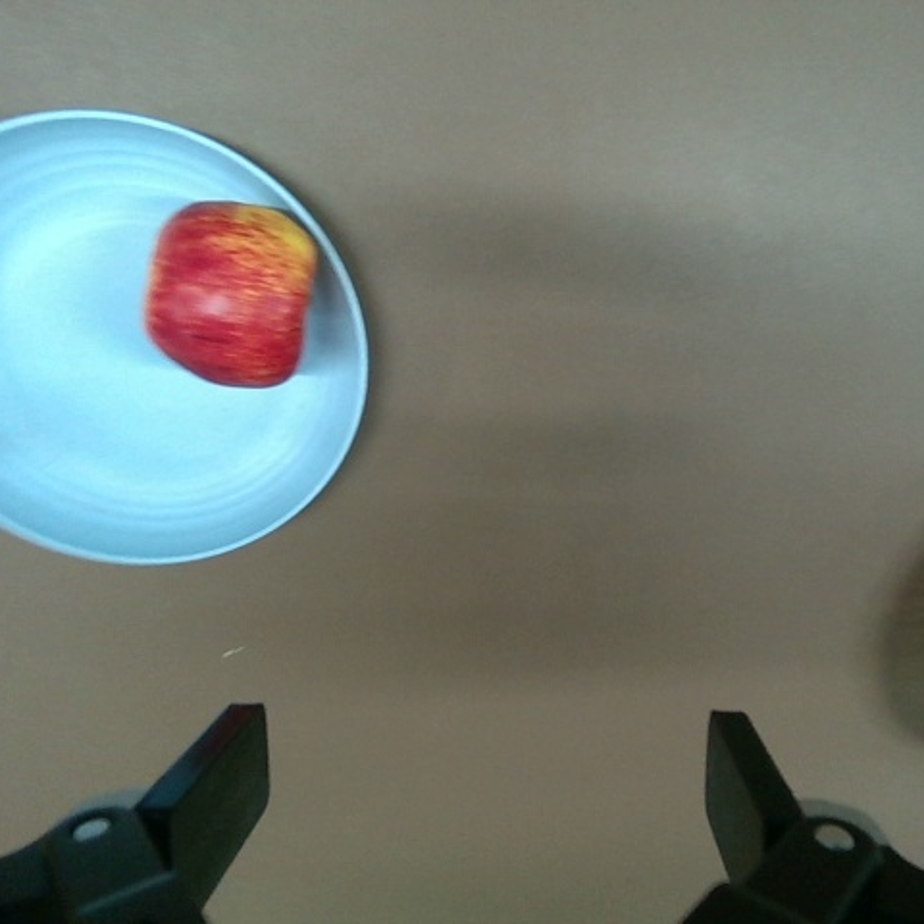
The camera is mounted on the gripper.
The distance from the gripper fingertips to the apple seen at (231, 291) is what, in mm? About 200 millimetres.
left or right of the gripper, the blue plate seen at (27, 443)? Left.
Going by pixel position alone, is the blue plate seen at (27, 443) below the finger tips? No.
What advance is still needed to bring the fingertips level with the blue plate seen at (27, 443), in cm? About 18.4 centimetres.
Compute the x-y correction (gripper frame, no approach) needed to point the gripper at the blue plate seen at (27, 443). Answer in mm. Left: 225 millimetres / up: 59 millimetres.
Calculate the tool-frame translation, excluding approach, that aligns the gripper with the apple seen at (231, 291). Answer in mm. Left: 103 millimetres / up: 118 millimetres.
